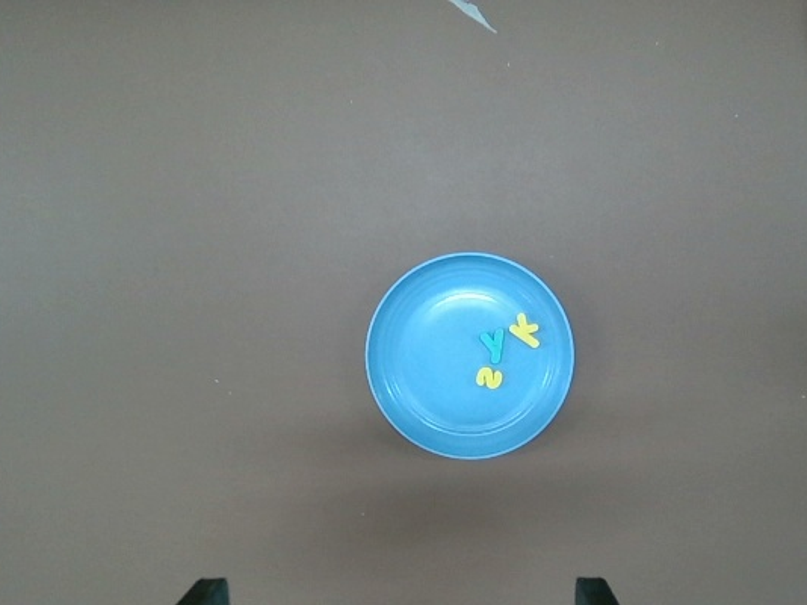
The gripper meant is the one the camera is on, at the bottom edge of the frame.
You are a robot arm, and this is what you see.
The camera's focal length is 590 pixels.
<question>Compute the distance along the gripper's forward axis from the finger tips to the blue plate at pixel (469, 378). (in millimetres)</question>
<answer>I'd say 414 mm.</answer>
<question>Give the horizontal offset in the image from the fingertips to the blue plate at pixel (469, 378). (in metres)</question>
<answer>Probably 0.037 m to the right.</answer>
